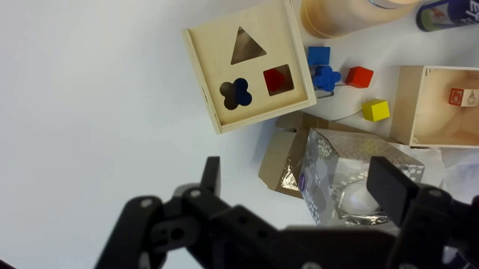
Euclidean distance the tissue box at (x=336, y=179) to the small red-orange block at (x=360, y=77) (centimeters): 22.1
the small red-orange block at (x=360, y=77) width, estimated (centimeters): 3.8
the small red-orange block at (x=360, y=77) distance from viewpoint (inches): 18.1
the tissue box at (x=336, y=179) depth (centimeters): 32.3
